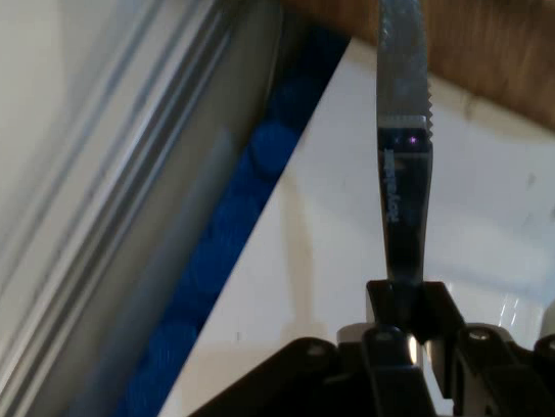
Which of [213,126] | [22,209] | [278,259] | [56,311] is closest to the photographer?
[278,259]

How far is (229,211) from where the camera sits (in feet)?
2.35

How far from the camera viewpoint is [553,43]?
335 mm

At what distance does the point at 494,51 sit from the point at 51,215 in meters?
0.40

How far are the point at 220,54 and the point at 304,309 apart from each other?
0.29m

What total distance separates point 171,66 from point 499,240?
331mm

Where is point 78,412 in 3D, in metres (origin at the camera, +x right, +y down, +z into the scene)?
(-0.253, 0.260, 0.803)

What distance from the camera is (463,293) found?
1.328ft

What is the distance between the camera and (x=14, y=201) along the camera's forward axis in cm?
53.9

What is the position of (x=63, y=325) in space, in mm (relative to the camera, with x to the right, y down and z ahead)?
(-207, 114, 611)

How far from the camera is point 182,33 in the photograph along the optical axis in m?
0.57

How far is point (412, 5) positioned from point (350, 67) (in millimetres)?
311

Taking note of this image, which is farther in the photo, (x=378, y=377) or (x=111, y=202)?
(x=111, y=202)

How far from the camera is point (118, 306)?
2.549ft

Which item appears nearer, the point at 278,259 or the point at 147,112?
the point at 278,259

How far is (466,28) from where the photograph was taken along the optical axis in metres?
0.37

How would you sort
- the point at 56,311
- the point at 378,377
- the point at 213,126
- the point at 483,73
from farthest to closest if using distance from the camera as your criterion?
1. the point at 213,126
2. the point at 56,311
3. the point at 483,73
4. the point at 378,377

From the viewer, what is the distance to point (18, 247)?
55.2 centimetres

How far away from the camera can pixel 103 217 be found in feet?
1.98

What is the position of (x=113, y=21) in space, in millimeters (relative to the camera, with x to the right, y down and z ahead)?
(-143, -164, 552)

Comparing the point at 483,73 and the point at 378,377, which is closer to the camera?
the point at 378,377

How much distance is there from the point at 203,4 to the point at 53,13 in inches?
4.99

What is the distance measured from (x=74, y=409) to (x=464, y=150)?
0.60m
